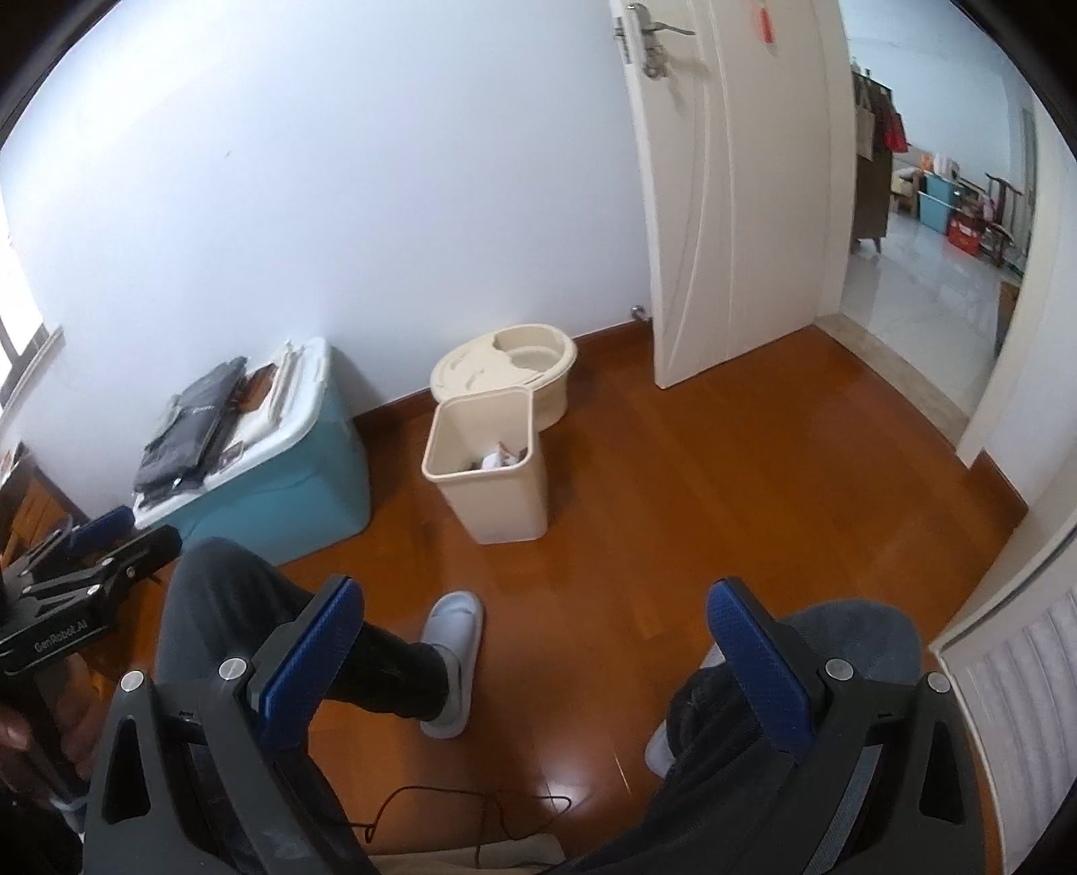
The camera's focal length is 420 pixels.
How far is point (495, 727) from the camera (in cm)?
62.4
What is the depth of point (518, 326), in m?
1.145
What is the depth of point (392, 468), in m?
1.139
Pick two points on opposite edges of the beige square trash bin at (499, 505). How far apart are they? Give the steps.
True span ≈ 32.3 cm
Edges: (471, 394), (495, 542)
Span in the image = √((495 − 471)² + (542 − 394)²) = 150 px
